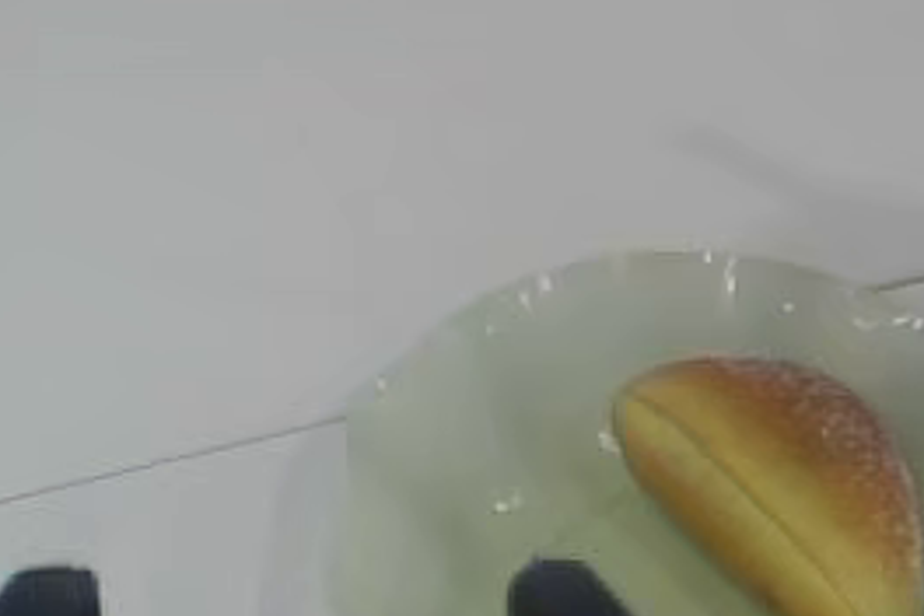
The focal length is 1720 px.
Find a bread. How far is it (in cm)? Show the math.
Pixel: (764, 456)
Endpoints: (716, 562), (873, 412)
Size in the image = √((873 - 716)² + (562 - 412)²) = 217 px
Real size ≈ 6.6 cm
Depth = focal length · real size / size in the image = 1720 · 6.6 / 217 = 52.3 cm
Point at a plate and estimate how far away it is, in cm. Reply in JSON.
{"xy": [484, 456], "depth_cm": 58.5}
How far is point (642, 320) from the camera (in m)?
0.603
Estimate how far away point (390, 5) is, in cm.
81.9
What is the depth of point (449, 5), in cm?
81.0
